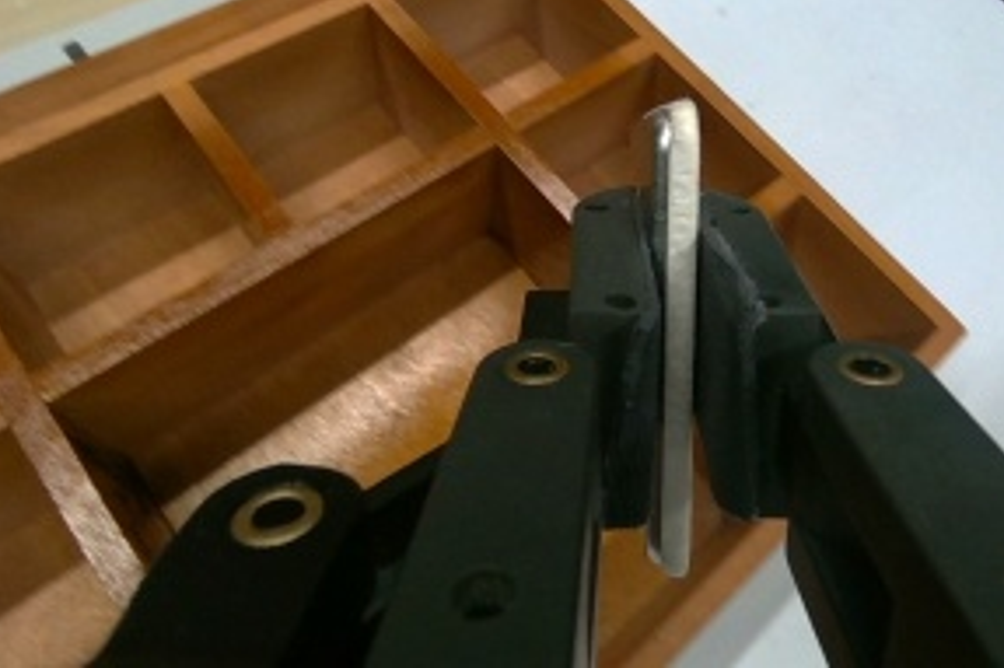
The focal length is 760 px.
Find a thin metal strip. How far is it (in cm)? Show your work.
Location: (673, 337)
Endpoints: (675, 103), (675, 575)
Size in pixels = 575 - 103 = 472 px
True size ≈ 6.2 cm
Distance from the camera = focal length · true size / size in pixels = 760 · 6.2 / 472 = 10.0 cm
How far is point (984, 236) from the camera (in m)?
0.30
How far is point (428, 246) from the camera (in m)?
0.23
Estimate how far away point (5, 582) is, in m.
0.18
